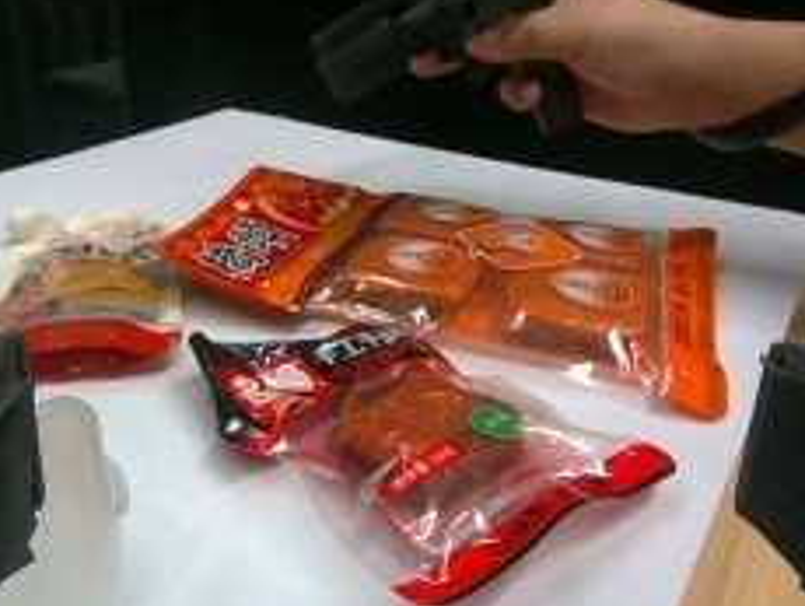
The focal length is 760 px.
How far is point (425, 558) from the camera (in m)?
0.213
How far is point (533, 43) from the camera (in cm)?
37.6
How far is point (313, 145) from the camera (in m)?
0.624
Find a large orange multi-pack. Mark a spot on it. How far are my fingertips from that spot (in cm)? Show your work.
Where the fingertips would meet: pixel (383, 394), depth ~ 11.4 cm
Large orange multi-pack: pixel (579, 295), depth ~ 34.1 cm
Ahead = object depth - fingertip depth = 34.1 - 11.4 = 22.7 cm
Right of the fingertips ~ 10.7 cm
Down from the fingertips ~ -2.9 cm
Total distance = sqrt(ahead**2 + right**2 + down**2) = sqrt(22.7**2 + 10.7**2 + (-2.9)**2) = 25.3 cm
